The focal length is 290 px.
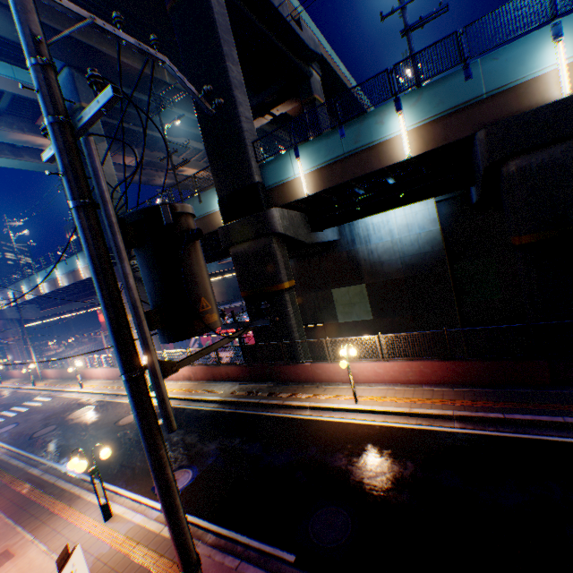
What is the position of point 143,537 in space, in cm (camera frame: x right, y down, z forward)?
(-381, 670, 764)

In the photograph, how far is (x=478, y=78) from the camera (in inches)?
426

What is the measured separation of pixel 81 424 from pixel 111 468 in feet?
24.0

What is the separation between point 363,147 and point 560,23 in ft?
23.2

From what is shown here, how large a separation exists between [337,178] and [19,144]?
3182cm

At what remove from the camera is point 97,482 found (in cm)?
1095

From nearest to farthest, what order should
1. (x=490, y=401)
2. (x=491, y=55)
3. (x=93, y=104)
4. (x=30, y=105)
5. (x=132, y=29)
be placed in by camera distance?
(x=93, y=104) → (x=490, y=401) → (x=491, y=55) → (x=132, y=29) → (x=30, y=105)

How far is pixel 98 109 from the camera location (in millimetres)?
2701

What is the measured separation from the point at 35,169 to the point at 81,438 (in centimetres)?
3240

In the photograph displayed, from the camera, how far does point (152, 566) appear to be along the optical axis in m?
6.77

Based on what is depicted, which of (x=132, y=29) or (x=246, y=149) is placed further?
(x=132, y=29)

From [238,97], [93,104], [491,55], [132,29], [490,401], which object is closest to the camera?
[93,104]

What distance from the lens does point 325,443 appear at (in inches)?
392

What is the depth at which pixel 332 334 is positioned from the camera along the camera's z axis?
25.8 m

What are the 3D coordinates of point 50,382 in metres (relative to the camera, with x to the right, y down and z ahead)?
(-24.16, 9.86, 29.34)

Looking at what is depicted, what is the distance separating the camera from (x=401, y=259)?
21734mm

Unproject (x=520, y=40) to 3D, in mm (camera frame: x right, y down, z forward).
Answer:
(8236, -8645, 10078)

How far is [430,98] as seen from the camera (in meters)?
11.7

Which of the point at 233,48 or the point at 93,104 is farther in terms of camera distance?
the point at 233,48

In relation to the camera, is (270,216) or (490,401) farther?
(270,216)

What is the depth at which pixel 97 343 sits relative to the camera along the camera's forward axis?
172 ft

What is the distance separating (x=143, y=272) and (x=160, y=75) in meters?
29.9

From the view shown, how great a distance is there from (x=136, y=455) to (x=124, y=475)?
49.3 inches
